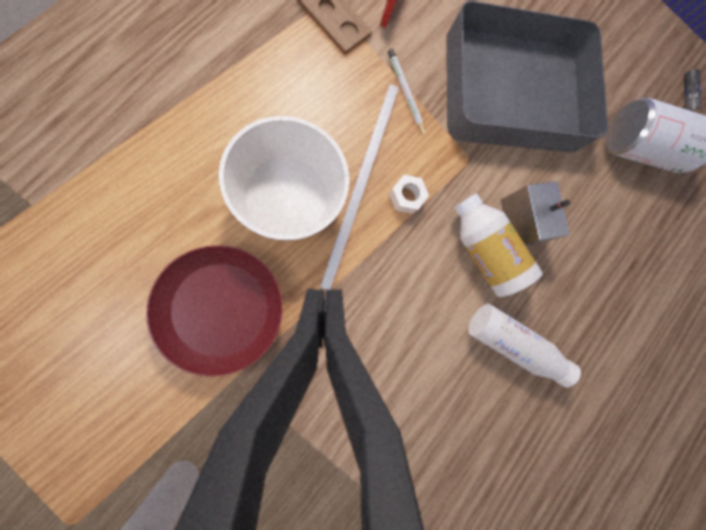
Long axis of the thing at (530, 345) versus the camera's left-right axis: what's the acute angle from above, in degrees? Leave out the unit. 31
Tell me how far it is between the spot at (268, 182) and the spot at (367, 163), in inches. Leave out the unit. 4.8
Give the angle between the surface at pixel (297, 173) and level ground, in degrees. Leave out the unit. 0
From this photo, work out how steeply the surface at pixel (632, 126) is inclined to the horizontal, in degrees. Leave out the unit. 90
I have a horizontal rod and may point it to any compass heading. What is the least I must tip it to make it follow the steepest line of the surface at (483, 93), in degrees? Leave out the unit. 0
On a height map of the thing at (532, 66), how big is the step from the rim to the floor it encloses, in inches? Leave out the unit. 1.8
